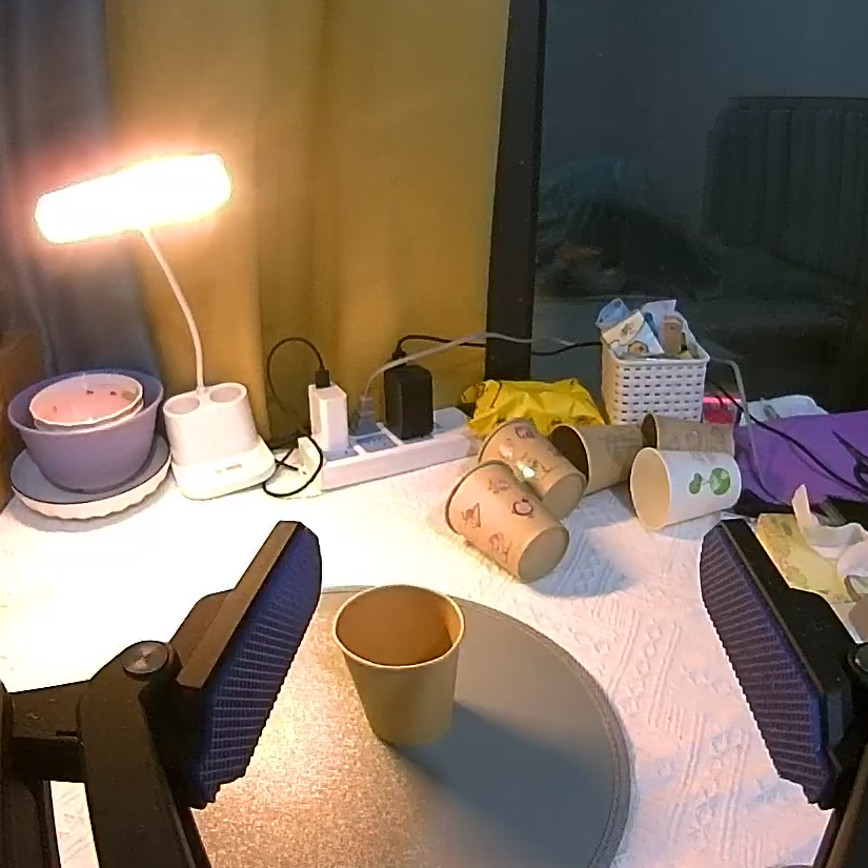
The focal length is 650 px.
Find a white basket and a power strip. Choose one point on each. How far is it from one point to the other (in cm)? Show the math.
White basket: at (632, 385), depth: about 64.4 cm
Power strip: at (381, 452), depth: about 62.8 cm
Offset across the image: about 25.9 cm
Depth offset = 64.4 - 62.8 = 1.6 cm
Straight-line distance = sqrt(offset across the image^2 + depth offset^2) = sqrt(25.9^2 + 1.6^2) = 25.9 cm
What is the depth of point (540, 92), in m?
0.666
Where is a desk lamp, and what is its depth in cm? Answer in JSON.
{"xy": [217, 452], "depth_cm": 60.4}
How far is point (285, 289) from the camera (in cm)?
63.1
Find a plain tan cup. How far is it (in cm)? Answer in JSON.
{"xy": [399, 638], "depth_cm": 35.1}
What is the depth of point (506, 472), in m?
0.515
